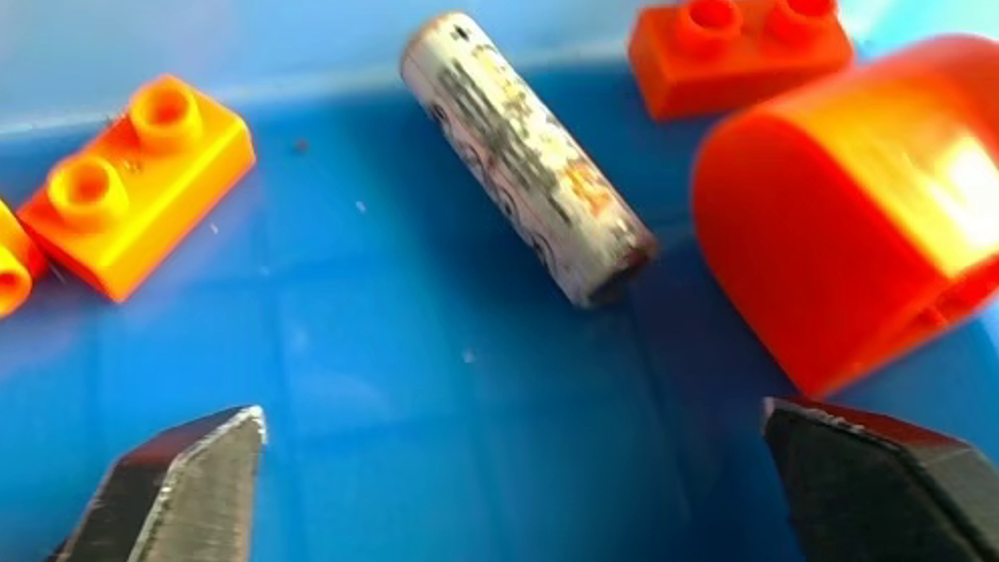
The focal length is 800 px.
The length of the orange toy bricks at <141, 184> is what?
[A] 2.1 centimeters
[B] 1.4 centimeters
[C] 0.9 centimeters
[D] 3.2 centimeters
D
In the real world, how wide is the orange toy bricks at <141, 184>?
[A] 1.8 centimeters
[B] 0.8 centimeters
A
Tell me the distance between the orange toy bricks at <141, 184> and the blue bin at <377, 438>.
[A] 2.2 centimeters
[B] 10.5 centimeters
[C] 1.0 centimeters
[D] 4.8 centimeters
D
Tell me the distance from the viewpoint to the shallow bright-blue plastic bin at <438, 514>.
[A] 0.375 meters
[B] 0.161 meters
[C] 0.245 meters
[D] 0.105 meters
D
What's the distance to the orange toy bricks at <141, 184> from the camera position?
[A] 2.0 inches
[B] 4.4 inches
B
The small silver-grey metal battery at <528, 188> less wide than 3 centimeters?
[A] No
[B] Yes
B
